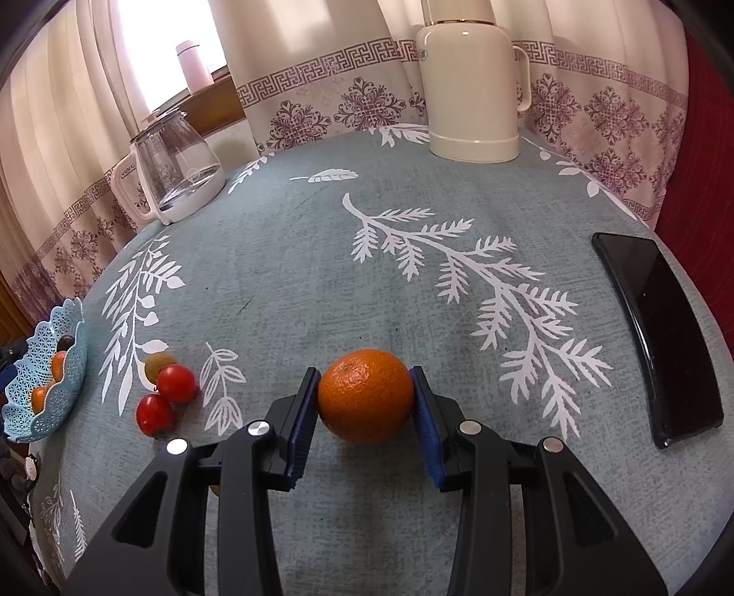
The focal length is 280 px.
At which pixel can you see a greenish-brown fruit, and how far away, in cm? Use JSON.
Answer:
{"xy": [158, 362], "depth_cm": 15.5}

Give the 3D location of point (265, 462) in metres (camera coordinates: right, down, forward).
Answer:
(-0.027, 0.043, 0.064)

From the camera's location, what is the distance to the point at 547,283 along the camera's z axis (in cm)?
15.4

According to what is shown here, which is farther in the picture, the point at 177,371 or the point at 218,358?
the point at 218,358

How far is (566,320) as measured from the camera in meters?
0.13

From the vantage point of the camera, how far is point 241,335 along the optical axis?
0.18m

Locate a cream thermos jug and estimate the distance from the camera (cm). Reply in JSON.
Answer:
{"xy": [473, 83], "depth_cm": 22.8}

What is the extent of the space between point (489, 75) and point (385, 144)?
7.91 inches

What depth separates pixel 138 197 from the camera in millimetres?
535

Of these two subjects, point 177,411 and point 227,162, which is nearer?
point 177,411

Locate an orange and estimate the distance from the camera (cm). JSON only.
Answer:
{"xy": [366, 402], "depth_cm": 9.4}

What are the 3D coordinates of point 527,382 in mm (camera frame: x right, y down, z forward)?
(79, 39, 117)

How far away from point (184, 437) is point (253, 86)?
22.74 inches

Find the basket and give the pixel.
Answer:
(69, 381)

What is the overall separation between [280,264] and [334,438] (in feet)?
0.50

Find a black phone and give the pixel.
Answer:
(656, 339)

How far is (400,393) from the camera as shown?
0.320 feet

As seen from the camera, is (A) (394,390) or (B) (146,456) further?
(B) (146,456)

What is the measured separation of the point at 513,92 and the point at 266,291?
0.36 metres

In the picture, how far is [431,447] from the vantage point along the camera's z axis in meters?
0.07

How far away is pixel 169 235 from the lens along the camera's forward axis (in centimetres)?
35.6

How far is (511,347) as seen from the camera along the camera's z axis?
0.435ft
